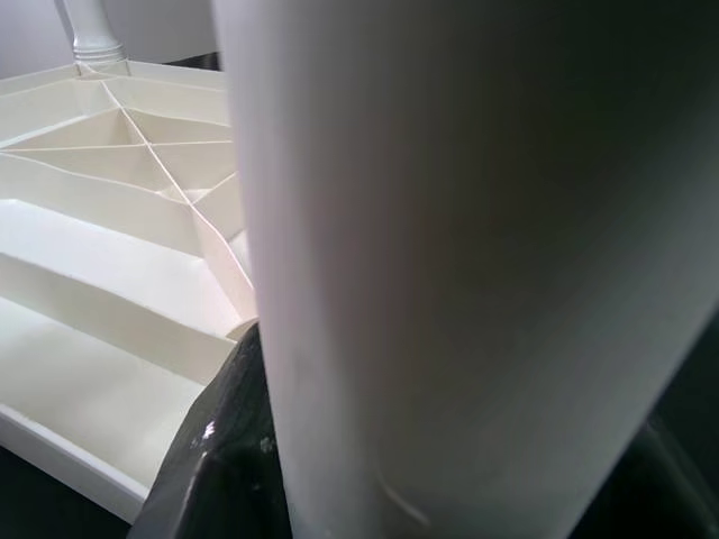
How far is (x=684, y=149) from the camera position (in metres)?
0.05

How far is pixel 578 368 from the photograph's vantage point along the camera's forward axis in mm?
57

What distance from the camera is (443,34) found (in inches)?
1.56

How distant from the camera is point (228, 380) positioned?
0.212ft

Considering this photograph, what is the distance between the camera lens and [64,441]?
123 mm

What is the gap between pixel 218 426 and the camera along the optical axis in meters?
0.06

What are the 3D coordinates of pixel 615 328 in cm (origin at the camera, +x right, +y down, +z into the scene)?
(3.2, 0.8, 5.6)

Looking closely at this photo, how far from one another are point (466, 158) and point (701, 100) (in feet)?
0.08

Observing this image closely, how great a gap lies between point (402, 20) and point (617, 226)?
0.101ft

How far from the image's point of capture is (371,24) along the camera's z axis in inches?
1.63

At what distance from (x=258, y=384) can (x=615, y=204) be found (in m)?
0.05

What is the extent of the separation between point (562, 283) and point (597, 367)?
1.7 cm

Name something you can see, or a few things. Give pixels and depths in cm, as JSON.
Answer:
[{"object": "gripped leg", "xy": [471, 258], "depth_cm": 4.8}]

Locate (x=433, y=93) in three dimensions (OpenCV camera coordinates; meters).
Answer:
(0.007, -0.016, 0.042)

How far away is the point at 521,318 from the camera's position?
5.1 cm
